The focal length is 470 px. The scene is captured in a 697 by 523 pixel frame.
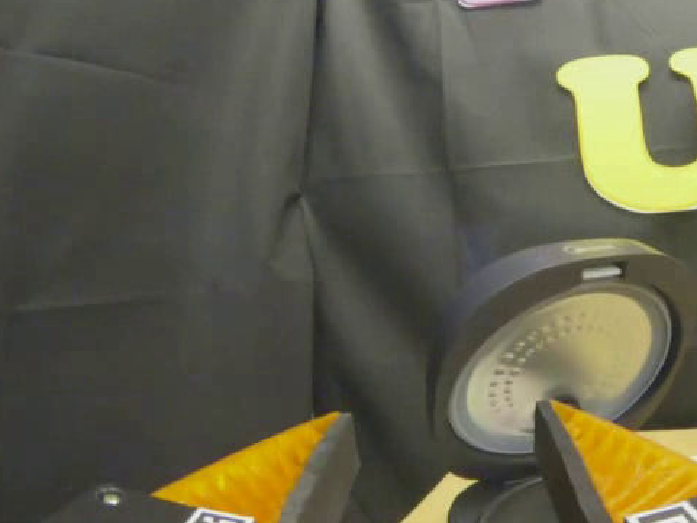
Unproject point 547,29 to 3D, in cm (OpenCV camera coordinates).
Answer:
(40.3, -54.4, 78.3)

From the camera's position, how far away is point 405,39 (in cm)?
95.0

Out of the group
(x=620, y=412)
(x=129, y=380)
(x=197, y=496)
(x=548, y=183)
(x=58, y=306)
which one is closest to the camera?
(x=197, y=496)

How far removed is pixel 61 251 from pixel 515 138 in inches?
33.16

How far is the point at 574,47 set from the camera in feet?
2.477

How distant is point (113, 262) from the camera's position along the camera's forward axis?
69.8 centimetres

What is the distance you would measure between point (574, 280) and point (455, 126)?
2.298 ft

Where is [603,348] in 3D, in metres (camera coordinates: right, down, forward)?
(0.202, 0.090, 0.334)

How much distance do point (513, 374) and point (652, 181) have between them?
597 mm

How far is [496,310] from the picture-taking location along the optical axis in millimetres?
276

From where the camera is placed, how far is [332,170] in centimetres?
101.8

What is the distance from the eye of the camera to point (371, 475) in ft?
3.520

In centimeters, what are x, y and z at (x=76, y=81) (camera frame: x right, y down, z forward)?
(-46.6, -29.5, 61.3)

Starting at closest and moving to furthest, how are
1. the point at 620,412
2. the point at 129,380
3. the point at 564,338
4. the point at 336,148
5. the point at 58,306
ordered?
the point at 564,338
the point at 620,412
the point at 58,306
the point at 129,380
the point at 336,148

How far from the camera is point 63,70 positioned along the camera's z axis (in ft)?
1.927

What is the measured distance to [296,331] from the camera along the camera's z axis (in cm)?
101.2

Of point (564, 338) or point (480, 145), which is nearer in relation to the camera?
point (564, 338)

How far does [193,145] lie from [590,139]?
752mm

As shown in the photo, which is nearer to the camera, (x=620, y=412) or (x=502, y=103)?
(x=620, y=412)

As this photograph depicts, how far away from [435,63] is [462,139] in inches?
8.74

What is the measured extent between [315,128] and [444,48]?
1.198 feet

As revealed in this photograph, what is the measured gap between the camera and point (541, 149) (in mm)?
797

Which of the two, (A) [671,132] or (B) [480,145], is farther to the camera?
(B) [480,145]
